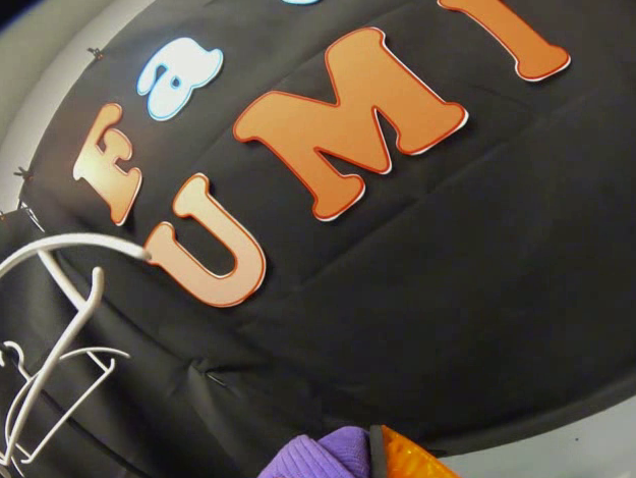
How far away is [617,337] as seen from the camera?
0.593 metres

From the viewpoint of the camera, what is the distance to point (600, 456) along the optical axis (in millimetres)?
549

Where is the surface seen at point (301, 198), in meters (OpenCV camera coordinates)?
(-0.034, -0.095, 0.665)

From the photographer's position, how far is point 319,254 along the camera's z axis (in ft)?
2.314

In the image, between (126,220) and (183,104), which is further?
(126,220)

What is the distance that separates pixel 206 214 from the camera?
718 millimetres

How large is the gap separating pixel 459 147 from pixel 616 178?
0.375 meters

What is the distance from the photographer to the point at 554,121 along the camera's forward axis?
0.490 metres

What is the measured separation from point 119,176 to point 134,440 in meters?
0.925

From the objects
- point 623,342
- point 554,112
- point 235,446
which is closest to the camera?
point 554,112

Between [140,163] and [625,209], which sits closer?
[625,209]

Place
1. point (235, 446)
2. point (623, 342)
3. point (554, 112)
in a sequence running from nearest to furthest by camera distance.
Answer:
point (554, 112)
point (623, 342)
point (235, 446)

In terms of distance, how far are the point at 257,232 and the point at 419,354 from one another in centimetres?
52.0

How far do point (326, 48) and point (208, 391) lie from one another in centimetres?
106.6

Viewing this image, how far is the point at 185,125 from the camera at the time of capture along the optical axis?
69.7 cm

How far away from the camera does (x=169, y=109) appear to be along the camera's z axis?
2.319ft

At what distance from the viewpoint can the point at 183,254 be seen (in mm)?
775

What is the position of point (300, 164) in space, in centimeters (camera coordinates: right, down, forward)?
(-3.7, -16.9, 64.0)

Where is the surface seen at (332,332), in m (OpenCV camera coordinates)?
(0.033, 0.263, 0.779)

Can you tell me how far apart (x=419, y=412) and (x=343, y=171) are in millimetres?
847

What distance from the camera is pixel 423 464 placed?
75 millimetres

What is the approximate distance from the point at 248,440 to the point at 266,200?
807 millimetres

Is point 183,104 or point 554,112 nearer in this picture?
point 554,112
